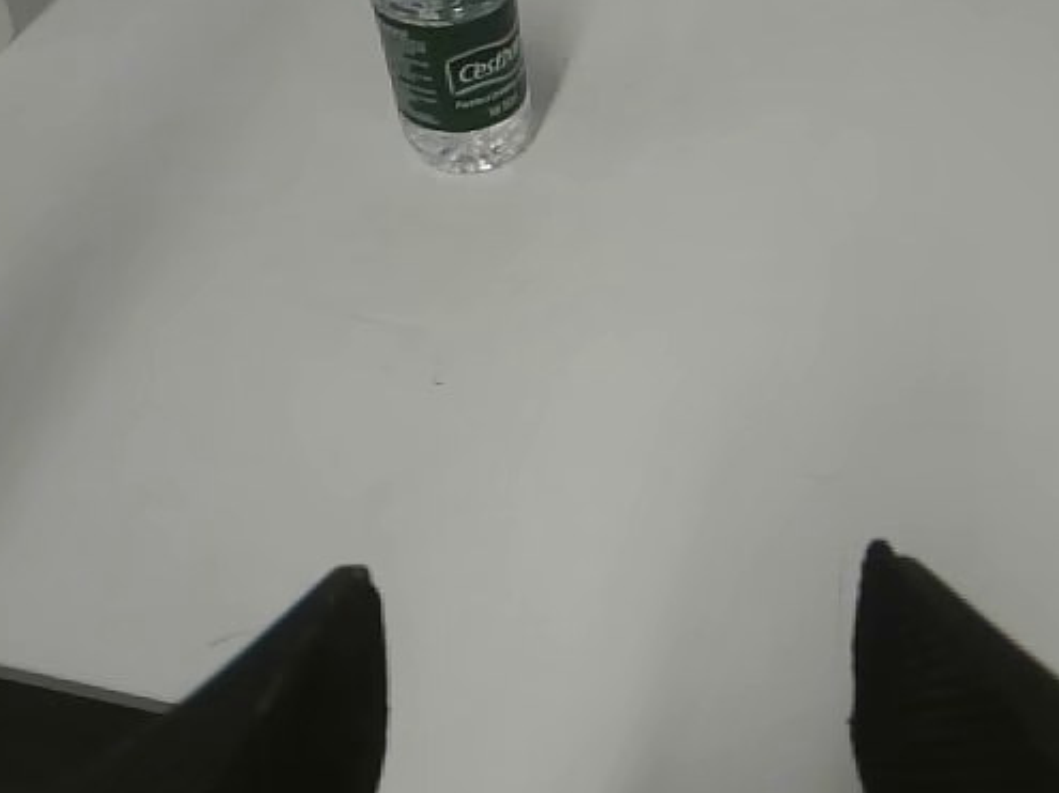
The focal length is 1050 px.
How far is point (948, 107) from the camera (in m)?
0.502
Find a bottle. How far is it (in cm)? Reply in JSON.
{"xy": [452, 43], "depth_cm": 42.8}
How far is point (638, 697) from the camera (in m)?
0.333
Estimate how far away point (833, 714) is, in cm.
32.9
